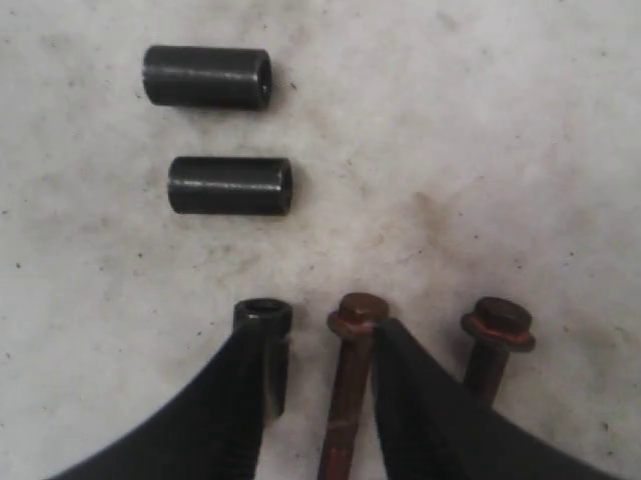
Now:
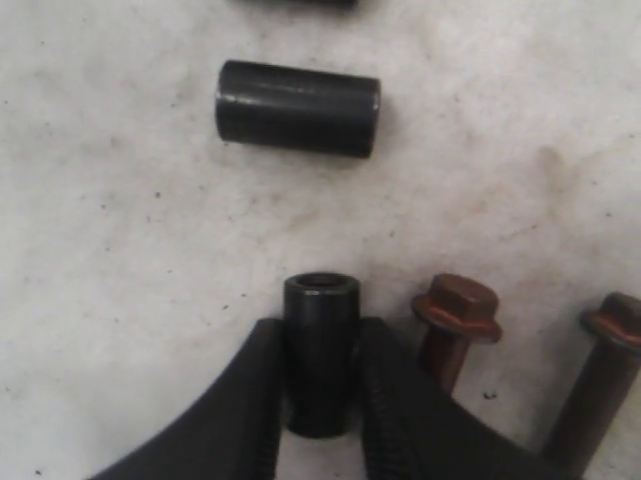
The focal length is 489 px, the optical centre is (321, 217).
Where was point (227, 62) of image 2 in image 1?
[176, 158]
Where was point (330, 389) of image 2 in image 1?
[273, 389]
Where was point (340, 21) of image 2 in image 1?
[258, 116]
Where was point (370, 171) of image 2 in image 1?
[295, 221]
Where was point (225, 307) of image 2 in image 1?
[199, 333]
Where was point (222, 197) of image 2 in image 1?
[188, 252]
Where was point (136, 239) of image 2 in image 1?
[128, 290]
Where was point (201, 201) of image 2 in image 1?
[173, 257]
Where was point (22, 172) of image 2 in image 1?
[41, 249]
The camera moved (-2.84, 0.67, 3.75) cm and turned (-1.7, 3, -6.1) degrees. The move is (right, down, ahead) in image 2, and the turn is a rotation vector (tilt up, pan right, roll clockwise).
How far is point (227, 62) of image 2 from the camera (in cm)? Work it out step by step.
In image 1: (176, 158)
Lens distortion: small
Corrected for the turn = (176, 158) rotated by (1.7, -3, 6.1) degrees = (155, 125)
Disparity in x = 155 - 227 = -72 px
Pixels from centre = 155 - 321 = -166 px
Depth = (focal length * move right - pixels from centre * move ahead) / disparity = (489 * (-2.84) - (-166) * 3.75) / (-72) = (-1388.76 - (-622.5)) / (-72) = -766.26 / (-72) = 10.6 cm
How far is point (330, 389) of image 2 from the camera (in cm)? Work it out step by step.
In image 1: (273, 389)
Lens distortion: small
Corrected for the turn = (273, 389) rotated by (1.7, -3, 6.1) degrees = (230, 367)
Disparity in x = 230 - 330 = -100 px
Pixels from centre = 230 - 321 = -91 px
Depth = (focal length * move right - pixels from centre * move ahead) / disparity = (489 * (-2.84) - (-91) * 3.75) / (-100) = (-1388.76 - (-341.25)) / (-100) = -1047.51 / (-100) = 10.5 cm
